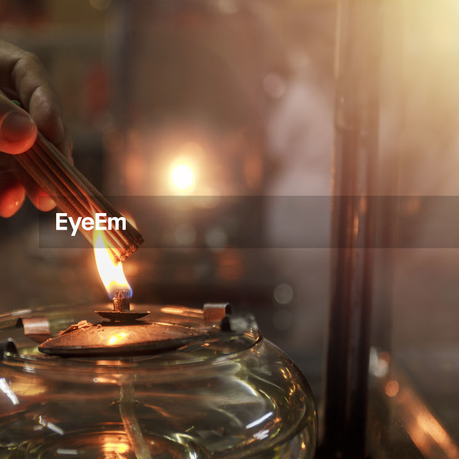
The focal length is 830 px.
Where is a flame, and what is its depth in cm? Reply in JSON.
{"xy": [109, 266], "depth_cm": 44.5}
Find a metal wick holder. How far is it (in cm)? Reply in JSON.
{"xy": [122, 308], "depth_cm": 43.0}
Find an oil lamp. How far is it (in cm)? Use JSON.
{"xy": [114, 385], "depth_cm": 36.3}
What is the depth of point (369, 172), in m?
0.46
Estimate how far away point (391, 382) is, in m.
0.51
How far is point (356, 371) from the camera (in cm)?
46.2
